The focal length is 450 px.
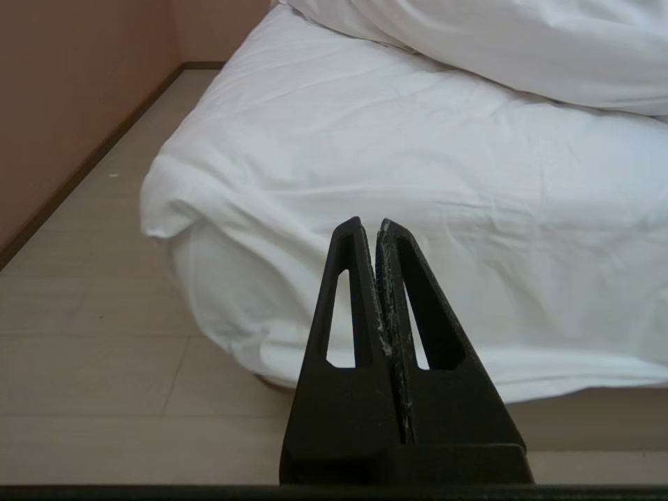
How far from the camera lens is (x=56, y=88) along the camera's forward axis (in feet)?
4.597

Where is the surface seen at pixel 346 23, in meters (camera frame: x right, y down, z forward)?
(0.022, -0.395, 0.781)

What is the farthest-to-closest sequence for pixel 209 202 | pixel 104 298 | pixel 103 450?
pixel 104 298, pixel 103 450, pixel 209 202

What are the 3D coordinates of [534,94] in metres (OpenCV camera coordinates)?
(0.245, -0.192, 0.546)

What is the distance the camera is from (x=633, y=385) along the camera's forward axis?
518mm

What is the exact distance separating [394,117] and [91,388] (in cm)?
79.3

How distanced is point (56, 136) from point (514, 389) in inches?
58.38

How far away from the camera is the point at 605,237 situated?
1.436 feet

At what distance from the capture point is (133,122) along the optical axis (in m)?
1.883

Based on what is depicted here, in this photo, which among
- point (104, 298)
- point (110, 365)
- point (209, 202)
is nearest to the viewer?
point (209, 202)

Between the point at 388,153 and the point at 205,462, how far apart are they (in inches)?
24.64

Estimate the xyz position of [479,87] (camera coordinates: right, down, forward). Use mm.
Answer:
(187, -210, 574)

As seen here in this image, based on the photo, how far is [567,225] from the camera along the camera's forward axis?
43.3 centimetres

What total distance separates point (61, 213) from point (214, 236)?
115.2 centimetres

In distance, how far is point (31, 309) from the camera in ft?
3.481

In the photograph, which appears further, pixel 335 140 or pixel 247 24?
pixel 247 24

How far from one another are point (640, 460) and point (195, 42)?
8.299 ft

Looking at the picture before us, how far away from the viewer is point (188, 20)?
2317mm

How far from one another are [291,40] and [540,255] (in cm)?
57.4

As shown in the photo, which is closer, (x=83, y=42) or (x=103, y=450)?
(x=103, y=450)

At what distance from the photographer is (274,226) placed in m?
0.447

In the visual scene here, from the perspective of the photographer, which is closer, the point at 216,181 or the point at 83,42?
the point at 216,181

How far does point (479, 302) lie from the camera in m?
0.491
